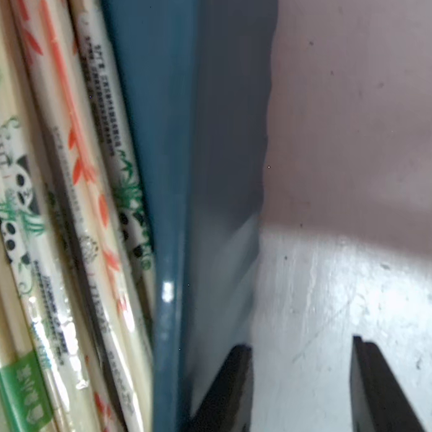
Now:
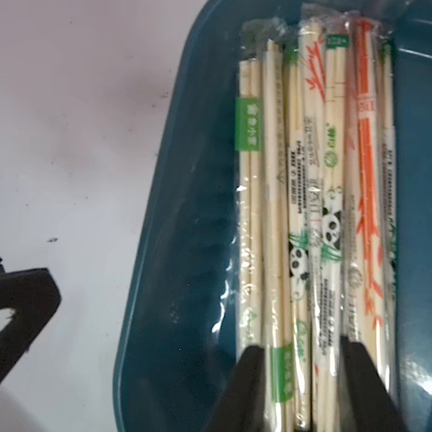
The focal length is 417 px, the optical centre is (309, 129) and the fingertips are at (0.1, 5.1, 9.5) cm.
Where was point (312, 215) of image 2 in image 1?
[4, 168]
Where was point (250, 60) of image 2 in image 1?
out of view
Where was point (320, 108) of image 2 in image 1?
out of view
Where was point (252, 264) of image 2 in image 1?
out of view
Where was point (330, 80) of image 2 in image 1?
out of view
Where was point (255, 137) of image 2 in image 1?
out of view
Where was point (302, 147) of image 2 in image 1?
out of view
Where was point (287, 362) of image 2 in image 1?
[26, 381]
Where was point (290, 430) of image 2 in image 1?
out of view
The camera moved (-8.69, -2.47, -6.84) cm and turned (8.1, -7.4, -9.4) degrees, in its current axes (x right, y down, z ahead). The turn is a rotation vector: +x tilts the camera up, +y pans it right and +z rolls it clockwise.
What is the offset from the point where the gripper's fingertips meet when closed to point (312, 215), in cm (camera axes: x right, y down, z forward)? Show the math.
In image 1: (4, 168)
Lens distortion: small
Corrected for the turn = (4, 168) rotated by (-8.1, 7.4, 9.4) degrees = (70, 179)
Disparity in x = 70 − 312 = -242 px
Pixels from centre = 70 − 309 = -239 px
Depth = (focal length × move right − pixels from centre × move ahead) ÷ disparity = (417 × (-8.69) − (-239) × (-6.84)) ÷ (-242) = (-3623.73 − 1634.76) ÷ (-242) = -5258.49 ÷ (-242) = 21.7 cm
Right of the camera ≈ 0.2 cm
Down from the camera ≈ 4.1 cm
From the fingertips = (right, down, depth) − fingertips = (0.2, 4.1, 21.7) − (0.1, 5.1, 9.5) = (0.1, -1.0, 12.2) cm
Would closing now pinch that exact spot? no
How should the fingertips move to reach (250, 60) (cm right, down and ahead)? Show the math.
In image 1: out of view, so can't triangulate
Estimated depth ≈ 22.6 cm
Right of the camera ≈ -3.2 cm
Down from the camera ≈ -3.5 cm
From the fingertips = (right, down, depth) − fingertips = (-3.2, -3.5, 22.6) − (0.1, 5.1, 9.5) = (-3.3, -8.6, 13.1) cm
Would closing now pinch that exact spot? no
